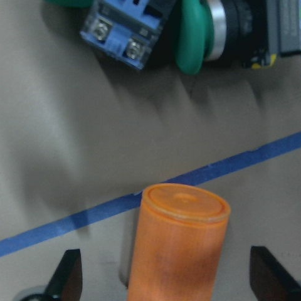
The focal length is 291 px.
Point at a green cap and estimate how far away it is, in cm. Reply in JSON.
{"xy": [192, 34], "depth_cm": 12.7}
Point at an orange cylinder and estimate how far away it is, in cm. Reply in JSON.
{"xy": [179, 244], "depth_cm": 13.7}
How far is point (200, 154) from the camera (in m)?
0.172
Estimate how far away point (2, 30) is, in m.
0.149
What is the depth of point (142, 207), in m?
0.151
